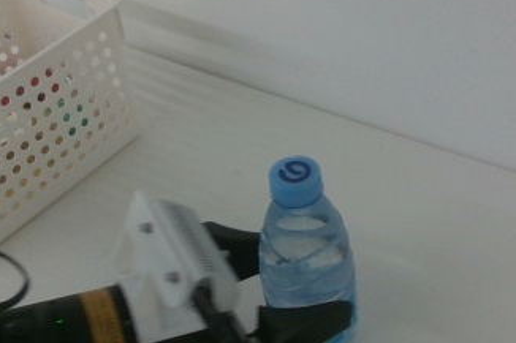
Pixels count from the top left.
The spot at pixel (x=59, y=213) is 0.0 centimetres above the table.
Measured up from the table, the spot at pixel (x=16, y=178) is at 5.8 centimetres.
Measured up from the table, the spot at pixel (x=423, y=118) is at 2.6 centimetres.
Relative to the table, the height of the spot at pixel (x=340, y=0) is 12.5 centimetres.
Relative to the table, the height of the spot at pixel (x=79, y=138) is 4.9 centimetres.
